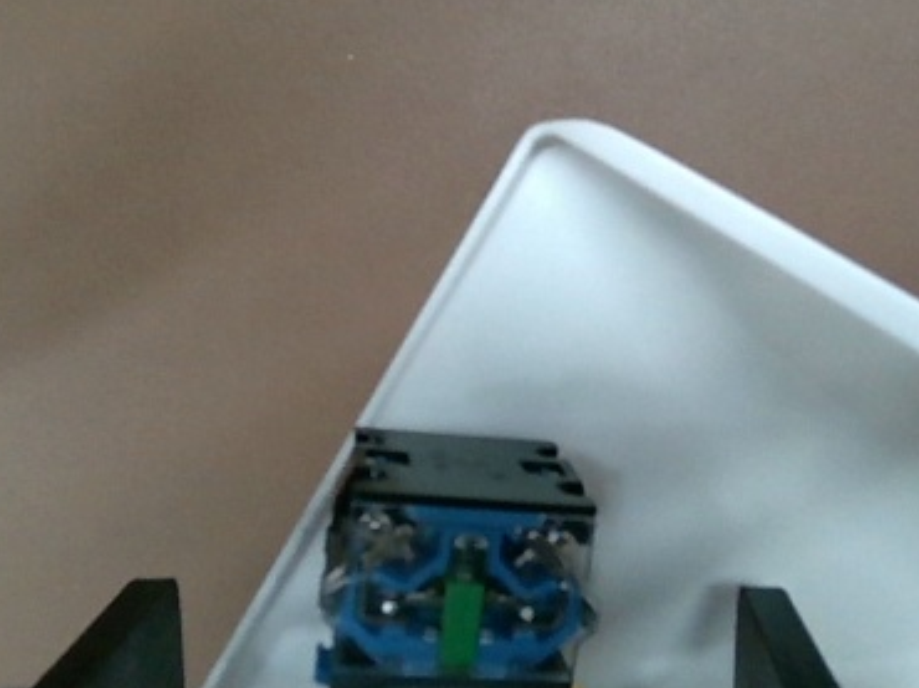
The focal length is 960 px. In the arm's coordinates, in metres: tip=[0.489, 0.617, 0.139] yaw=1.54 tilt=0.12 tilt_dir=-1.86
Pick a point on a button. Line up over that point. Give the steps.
Button: at (460, 619)
Spot straight below the gripper: (472, 597)
Error right in the image ≈ -0.002 m
Error up in the image ≈ -0.004 m
Image right, in the arm's axes = (cos(yaw), sin(yaw)) = (cos(1.54), sin(1.54)) = (0.031, 1.000)
Image up, in the arm's axes = (-sin(yaw), cos(yaw)) = (-1.000, 0.031)
Move = error right × image right + error up × image up = -0.002 × (0.031, 1.000) + (-0.004) × (-1.000, 0.031) = (0.004, -0.002) m
Target = tip + move = (0.489, 0.617) + (0.004, -0.002) = (0.493, 0.615) m
Distance to move = √(0.004² + (-0.002)²) = 0.004 m
Lined up already (within 0.02 m)? 0.004 < 0.02, so yes
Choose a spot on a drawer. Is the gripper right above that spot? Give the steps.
Drawer: at (845, 485)
Spot straight below the gripper: (472, 597)
Error right in the image ≈ 0.073 m
Error up in the image ≈ 0.009 m
Image right, in the arm's axes = (cos(yaw), sin(yaw)) = (cos(1.54), sin(1.54)) = (0.031, 1.000)
Image up, in the arm's axes = (-sin(yaw), cos(yaw)) = (-1.000, 0.031)
Move = error right × image right + error up × image up = 0.073 × (0.031, 1.000) + 0.009 × (-1.000, 0.031) = (-0.007, 0.073) m
Target = tip + move = (0.489, 0.617) + (-0.007, 0.073) = (0.482, 0.690) m
Distance to move = √((-0.007)² + 0.073²) = 0.073 m
Lined up (within 0.02 m)? 0.073 ≥ 0.02, so no
